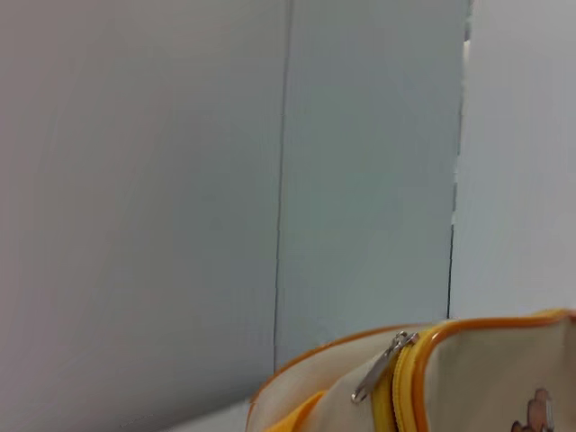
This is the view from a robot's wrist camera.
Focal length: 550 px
Prompt: Give me the direct distance from the spot at pixel (503, 305) to the spot at pixel (169, 382). I need it in centimeters. Format: JSON
Response: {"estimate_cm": 54.6}

Prompt: Let me check the distance from the spot at pixel (141, 238) to the spot at pixel (116, 116). I need it in centimeters. Format: JSON
Response: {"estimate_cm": 10.0}

Prompt: which is nearer, the spot at pixel (503, 305) or the spot at pixel (22, 246)
Format: JSON
Response: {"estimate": "spot at pixel (22, 246)"}

Prompt: Where along the depth axis is the spot at pixel (141, 238), counting from the camera (centimeters)? Format: JSON
Response: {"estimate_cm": 45.1}

Prompt: In terms of depth, which comes first from the camera: the spot at pixel (169, 382) or the spot at pixel (62, 166)? Format: JSON
Response: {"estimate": "spot at pixel (62, 166)"}

Prompt: What's the distance to the spot at pixel (158, 49) from the camera position (centimeters)? Format: JSON
Response: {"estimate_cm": 44.4}

Prompt: What is the distance between the camera and the spot at pixel (116, 116) (centimeters)? Format: JSON
Response: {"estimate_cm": 42.4}

